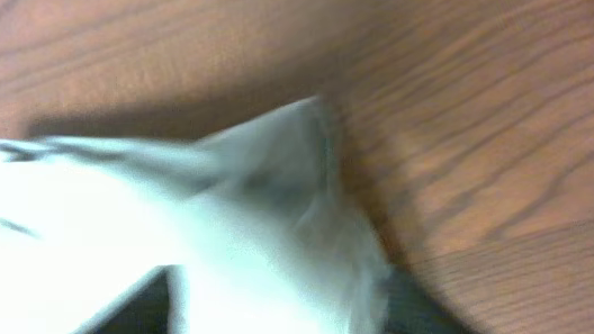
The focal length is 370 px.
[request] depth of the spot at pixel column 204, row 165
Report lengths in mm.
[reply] 234
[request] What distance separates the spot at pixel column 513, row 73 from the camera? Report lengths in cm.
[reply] 21.4
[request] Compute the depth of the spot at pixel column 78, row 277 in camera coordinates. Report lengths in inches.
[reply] 9.8
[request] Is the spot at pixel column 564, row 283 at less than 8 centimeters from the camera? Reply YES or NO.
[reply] NO
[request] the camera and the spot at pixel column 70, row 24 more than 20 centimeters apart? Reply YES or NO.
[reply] YES
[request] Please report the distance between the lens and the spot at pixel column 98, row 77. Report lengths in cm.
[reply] 26.2
